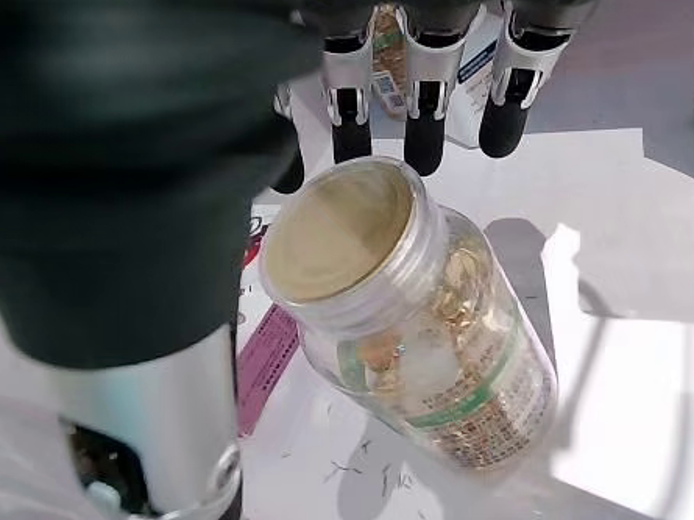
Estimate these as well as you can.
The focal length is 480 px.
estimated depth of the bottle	10 cm
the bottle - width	5 cm
